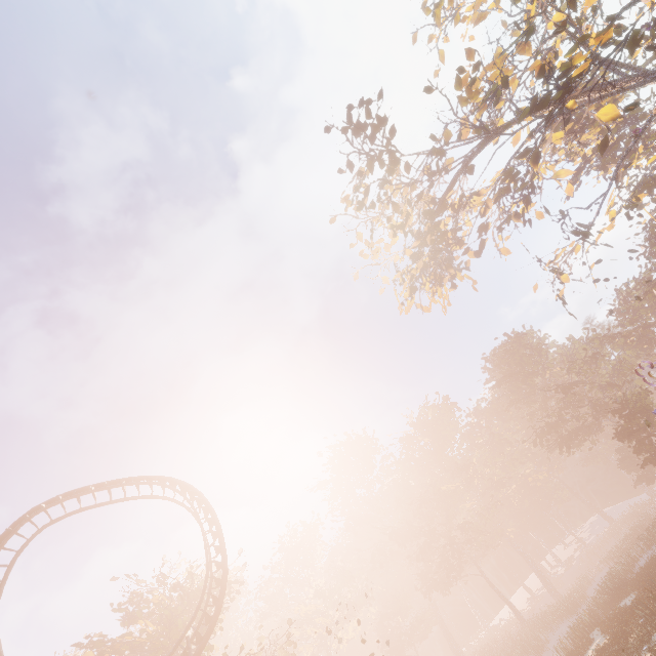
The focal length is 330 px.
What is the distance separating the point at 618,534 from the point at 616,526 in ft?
17.4

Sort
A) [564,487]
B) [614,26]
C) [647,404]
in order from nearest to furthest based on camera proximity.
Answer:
[614,26] < [647,404] < [564,487]

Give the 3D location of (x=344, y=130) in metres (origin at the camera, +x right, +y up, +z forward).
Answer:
(0.85, 9.91, 16.47)

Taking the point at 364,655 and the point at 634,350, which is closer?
the point at 634,350

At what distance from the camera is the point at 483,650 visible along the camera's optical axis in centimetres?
4891

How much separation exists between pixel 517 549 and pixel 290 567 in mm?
38452

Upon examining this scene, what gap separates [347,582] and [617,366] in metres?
50.0

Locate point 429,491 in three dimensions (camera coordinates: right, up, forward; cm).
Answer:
(1733, -2779, 5575)

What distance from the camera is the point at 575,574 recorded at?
58875 mm

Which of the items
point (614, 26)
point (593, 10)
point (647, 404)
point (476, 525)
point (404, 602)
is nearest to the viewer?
point (614, 26)

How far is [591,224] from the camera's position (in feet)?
63.6

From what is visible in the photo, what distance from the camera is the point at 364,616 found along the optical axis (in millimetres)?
69812

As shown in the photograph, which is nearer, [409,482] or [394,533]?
[394,533]

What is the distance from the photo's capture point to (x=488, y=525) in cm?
5838

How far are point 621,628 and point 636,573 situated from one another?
1206 centimetres

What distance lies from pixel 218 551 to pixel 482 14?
35.7 meters

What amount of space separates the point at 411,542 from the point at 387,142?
57702mm

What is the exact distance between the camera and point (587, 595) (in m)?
40.8

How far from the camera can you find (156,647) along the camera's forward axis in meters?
22.2

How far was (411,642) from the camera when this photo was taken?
167 feet

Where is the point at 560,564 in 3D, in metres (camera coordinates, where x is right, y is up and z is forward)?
(51.80, -52.72, 73.19)

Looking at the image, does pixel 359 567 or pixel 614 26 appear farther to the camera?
pixel 359 567

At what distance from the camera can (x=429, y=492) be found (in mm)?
55688
